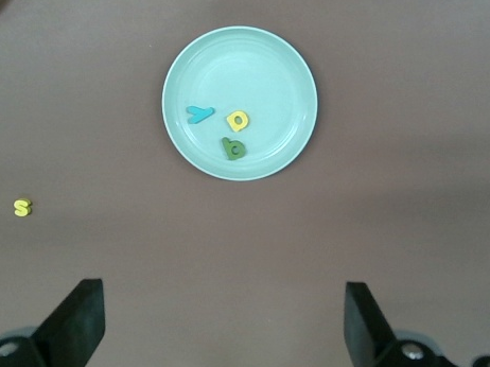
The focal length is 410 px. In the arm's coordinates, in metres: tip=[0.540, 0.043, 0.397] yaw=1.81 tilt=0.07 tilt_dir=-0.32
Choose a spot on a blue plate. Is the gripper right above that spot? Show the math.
Blue plate: at (244, 70)
Where the gripper would land: (255, 134)
Offset right in the picture ≈ -0.013 m
Offset up in the picture ≈ 0.086 m
Picture right, in the arm's axes = (cos(yaw), sin(yaw)) = (cos(1.81), sin(1.81)) = (-0.237, 0.972)
Picture up, in the arm's axes = (-sin(yaw), cos(yaw)) = (-0.972, -0.237)
Move = offset right × picture right + offset up × picture up = -0.013 × (-0.237, 0.972) + 0.086 × (-0.972, -0.237) = (-0.081, -0.033) m
Goal = tip + move = (0.540, 0.043) + (-0.081, -0.033) = (0.459, 0.010) m
Distance to move = √((-0.081)² + (-0.033)²) = 0.087 m
Lined up (within 0.02 m)? 0.087 ≥ 0.02, so no
